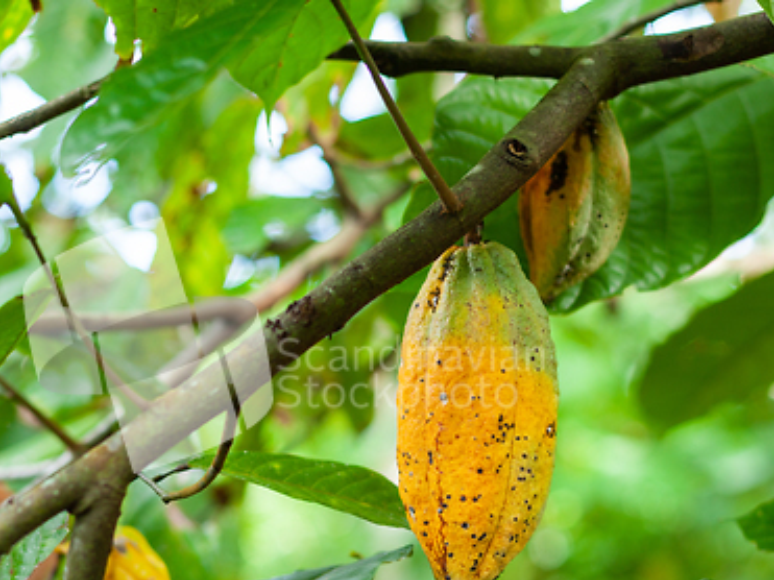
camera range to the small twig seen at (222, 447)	46 centimeters
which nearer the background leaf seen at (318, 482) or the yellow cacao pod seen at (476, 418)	The yellow cacao pod
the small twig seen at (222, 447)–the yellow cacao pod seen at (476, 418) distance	12 centimeters
